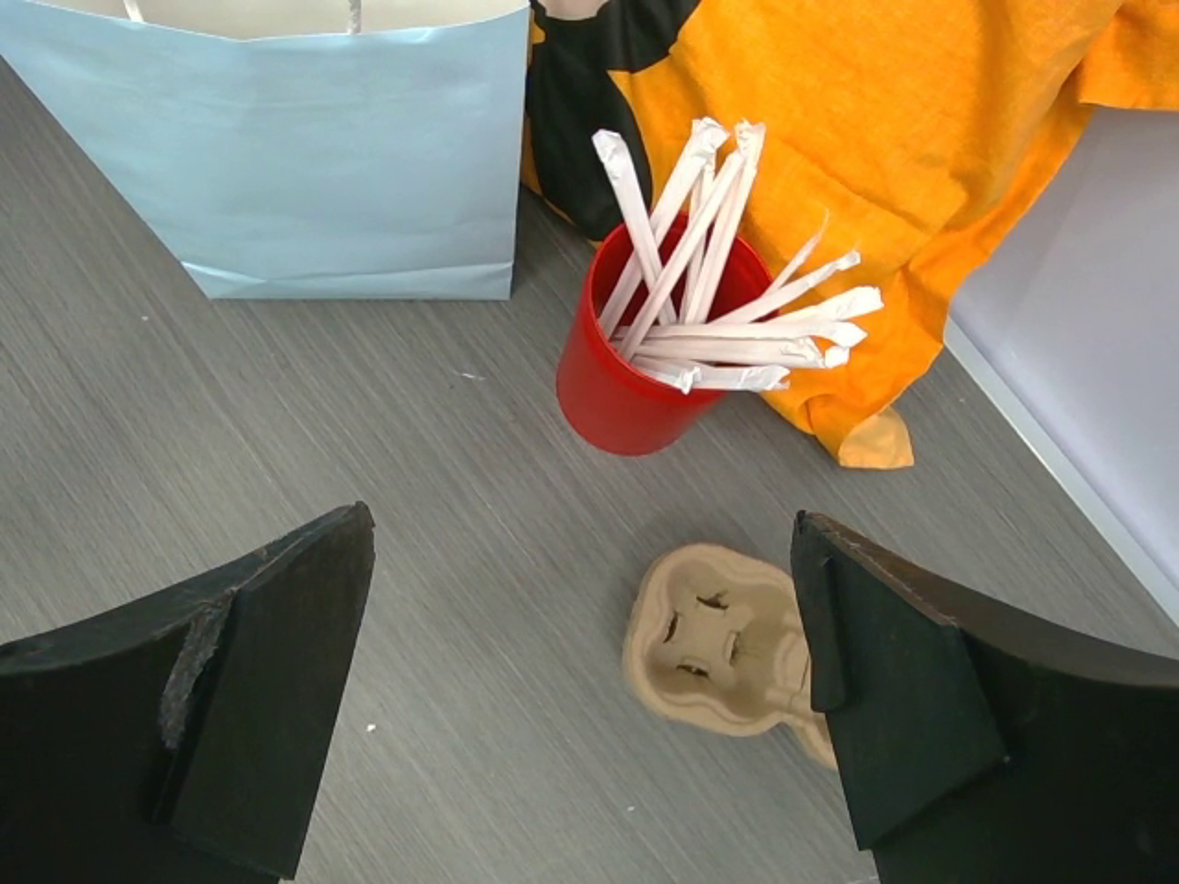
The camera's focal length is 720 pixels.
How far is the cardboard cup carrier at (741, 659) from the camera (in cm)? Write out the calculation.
Real size ≈ 10.4 cm
Endpoints: (720, 734), (770, 565)
Size in the image = sqrt((770 - 720)^2 + (734 - 565)^2) = 176 px
Distance = focal length * real size / size in the image = 720 * 10.4 / 176 = 42.5 cm
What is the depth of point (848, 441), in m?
0.51
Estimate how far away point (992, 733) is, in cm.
7.5
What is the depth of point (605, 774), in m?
0.46
